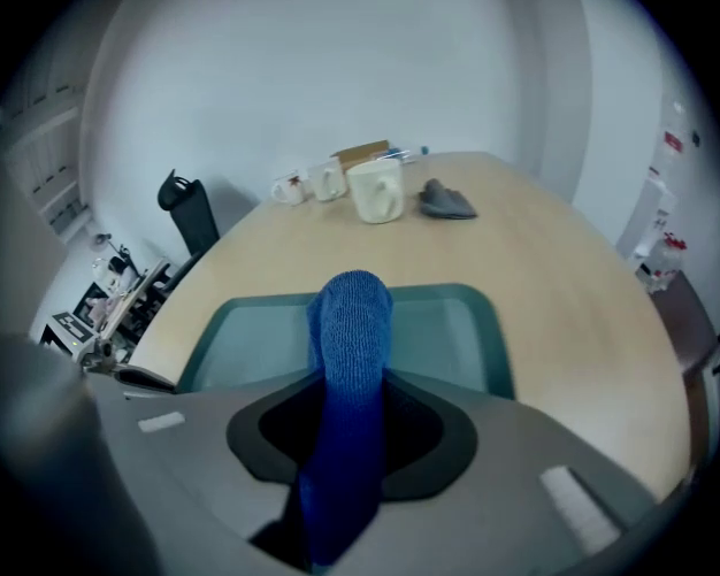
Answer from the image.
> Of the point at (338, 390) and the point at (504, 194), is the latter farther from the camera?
yes
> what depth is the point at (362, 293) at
about 112 millimeters
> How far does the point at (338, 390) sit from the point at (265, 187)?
about 1059 millimeters
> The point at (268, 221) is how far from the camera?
about 456 millimeters
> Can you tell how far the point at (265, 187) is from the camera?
about 793 millimeters
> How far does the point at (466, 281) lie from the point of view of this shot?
about 168 millimeters
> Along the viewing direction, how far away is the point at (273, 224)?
about 420 millimeters
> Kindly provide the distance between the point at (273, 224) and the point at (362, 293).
about 425 millimeters
